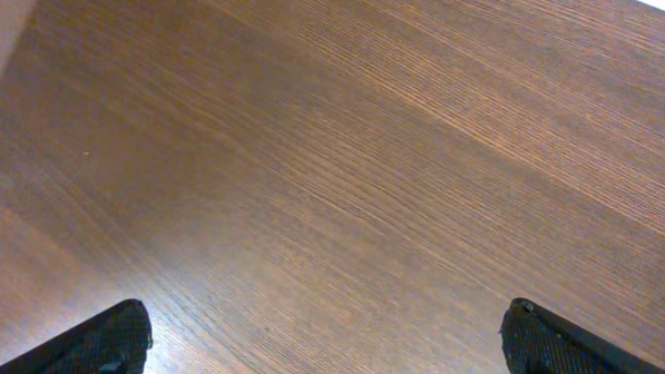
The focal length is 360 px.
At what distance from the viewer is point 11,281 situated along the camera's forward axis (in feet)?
1.198

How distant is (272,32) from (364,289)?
0.243 meters

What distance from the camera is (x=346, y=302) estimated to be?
30.6cm

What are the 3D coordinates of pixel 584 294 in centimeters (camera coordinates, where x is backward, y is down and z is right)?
(-27.6, 8.3, 19.4)

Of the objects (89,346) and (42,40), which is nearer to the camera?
(89,346)

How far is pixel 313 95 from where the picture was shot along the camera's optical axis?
31.9cm

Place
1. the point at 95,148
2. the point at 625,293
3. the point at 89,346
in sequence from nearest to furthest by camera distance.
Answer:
the point at 89,346 < the point at 625,293 < the point at 95,148

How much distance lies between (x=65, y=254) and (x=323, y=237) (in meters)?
0.264

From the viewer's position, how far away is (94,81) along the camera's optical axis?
35.8cm

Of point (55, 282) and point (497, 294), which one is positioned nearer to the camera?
point (497, 294)

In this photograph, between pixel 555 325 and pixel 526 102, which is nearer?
pixel 555 325

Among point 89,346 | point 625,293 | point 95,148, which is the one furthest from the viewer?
point 95,148

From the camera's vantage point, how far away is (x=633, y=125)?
276 mm

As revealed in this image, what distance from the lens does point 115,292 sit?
344 millimetres

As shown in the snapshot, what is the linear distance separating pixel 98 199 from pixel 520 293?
15.40 inches

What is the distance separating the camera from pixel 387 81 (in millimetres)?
309

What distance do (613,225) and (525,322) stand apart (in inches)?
9.99

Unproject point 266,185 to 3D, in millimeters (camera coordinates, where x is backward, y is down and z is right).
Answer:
(-323, -1, -59)

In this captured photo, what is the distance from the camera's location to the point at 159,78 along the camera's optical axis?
1.135 ft

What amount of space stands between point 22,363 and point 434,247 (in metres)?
0.273

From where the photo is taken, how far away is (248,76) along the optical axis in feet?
1.084

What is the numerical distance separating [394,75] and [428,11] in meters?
0.060

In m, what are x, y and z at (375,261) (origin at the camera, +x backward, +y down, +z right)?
(-0.303, 0.062, 0.036)
